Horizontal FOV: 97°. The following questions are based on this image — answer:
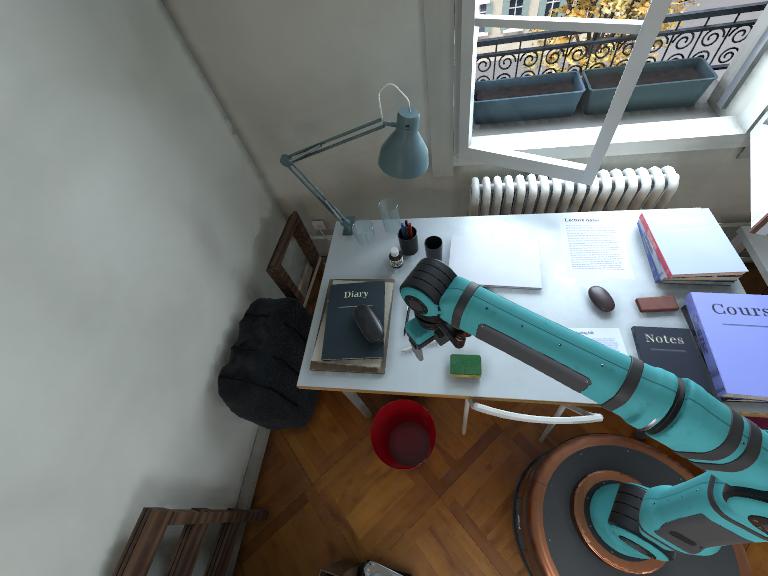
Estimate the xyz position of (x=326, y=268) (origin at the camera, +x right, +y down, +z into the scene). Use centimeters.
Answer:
(-23.6, -8.0, 140.6)

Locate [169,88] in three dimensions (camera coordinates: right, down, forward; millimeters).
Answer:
(-741, -689, 1182)

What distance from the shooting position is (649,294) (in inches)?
44.26

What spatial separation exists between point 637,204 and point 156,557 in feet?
7.235

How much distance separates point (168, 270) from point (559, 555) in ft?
5.088

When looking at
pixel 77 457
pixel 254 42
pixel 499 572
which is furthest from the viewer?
pixel 499 572

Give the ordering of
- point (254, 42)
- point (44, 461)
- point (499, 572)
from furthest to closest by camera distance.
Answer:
point (499, 572), point (254, 42), point (44, 461)

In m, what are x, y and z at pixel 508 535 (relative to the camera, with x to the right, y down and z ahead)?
(0.520, 1.033, 1.429)

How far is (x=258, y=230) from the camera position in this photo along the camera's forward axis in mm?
1730

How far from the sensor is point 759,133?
3.998ft

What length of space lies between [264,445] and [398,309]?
112.1cm

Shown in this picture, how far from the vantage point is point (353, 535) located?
1.516 meters

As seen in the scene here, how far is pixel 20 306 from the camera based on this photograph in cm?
77.4

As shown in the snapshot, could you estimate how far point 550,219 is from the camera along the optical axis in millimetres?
1356

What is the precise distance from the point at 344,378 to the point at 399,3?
1.218 m

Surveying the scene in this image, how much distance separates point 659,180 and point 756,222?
0.368 m

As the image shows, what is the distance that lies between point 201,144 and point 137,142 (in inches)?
11.72

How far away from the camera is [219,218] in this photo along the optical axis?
1.438 metres

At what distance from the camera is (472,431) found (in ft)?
5.461

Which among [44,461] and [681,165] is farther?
[681,165]

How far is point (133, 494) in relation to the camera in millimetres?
1050

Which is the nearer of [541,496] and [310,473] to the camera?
[541,496]

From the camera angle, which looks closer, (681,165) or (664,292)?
(664,292)
